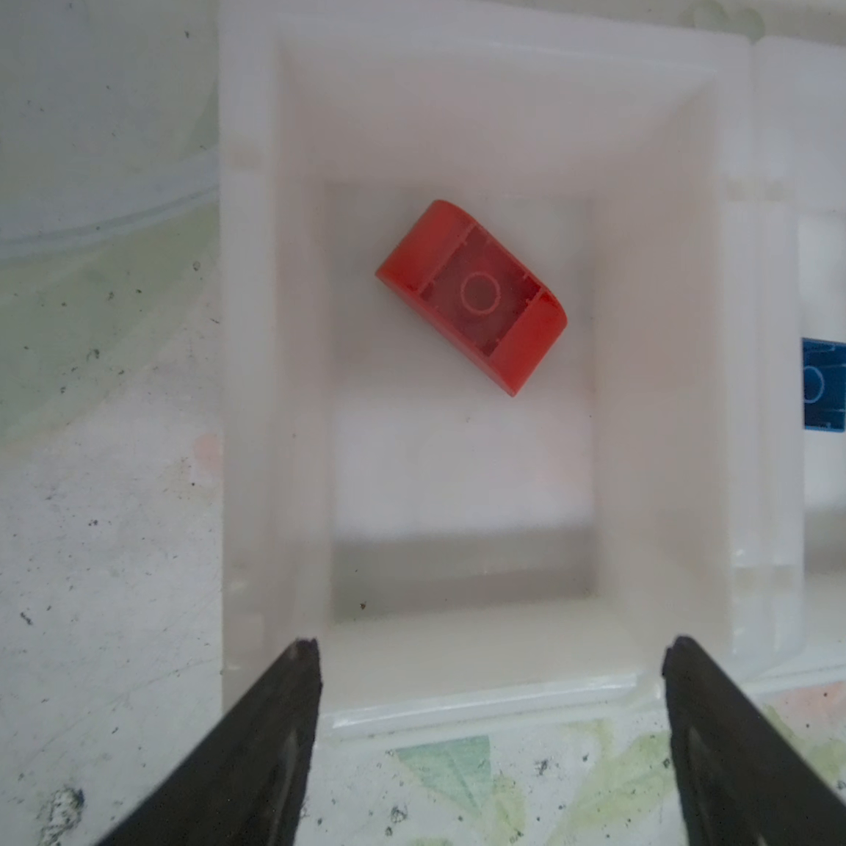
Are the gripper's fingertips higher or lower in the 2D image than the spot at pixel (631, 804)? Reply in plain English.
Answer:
In the 2D image, the gripper's fingertips appear higher than the spot at pixel (631, 804).
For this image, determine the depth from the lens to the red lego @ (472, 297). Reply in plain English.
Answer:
The red lego @ (472, 297) has a depth from the camera of 162 millimeters.
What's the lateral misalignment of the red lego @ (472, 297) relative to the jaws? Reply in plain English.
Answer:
The lateral shift required before the jaws line up with the red lego @ (472, 297) is 8 millimeters to the left.
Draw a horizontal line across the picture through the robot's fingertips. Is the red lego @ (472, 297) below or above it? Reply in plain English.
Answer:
In the picture, the red lego @ (472, 297) is above the robot's fingertips.
